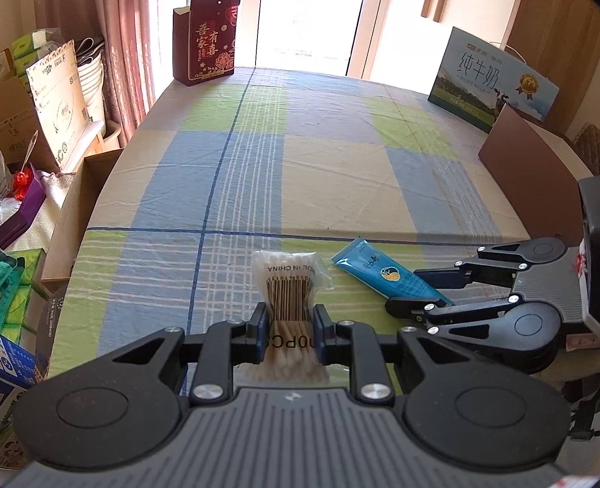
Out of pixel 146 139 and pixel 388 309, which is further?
pixel 146 139

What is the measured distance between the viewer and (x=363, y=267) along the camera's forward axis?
0.803ft

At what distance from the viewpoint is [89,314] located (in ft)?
0.609

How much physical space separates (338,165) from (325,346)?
0.281 m

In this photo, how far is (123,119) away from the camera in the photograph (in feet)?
4.022

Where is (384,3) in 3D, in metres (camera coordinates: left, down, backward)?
(-0.455, -1.259, -1.051)

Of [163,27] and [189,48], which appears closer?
[189,48]

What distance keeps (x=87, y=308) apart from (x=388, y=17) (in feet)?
5.056

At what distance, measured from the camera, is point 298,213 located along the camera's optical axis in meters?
0.286

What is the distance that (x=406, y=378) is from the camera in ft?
0.267

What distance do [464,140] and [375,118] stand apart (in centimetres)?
19.8

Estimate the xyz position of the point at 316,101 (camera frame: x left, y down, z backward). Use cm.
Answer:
(-2.9, -24.8, -45.3)

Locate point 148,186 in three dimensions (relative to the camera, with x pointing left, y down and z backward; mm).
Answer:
(166, -64, -280)

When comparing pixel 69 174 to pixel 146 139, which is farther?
pixel 69 174

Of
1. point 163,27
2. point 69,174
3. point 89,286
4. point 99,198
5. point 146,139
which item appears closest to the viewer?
point 89,286

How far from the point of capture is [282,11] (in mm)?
1160

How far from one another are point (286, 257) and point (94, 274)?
18.6cm

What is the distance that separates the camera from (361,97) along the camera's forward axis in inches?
19.61

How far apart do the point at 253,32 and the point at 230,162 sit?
1.404 m

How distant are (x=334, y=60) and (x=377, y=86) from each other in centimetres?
114.1

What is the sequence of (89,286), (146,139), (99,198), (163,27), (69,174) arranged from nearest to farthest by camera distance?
1. (89,286)
2. (99,198)
3. (146,139)
4. (69,174)
5. (163,27)

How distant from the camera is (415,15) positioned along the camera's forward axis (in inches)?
30.79

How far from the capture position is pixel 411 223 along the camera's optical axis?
30.4cm
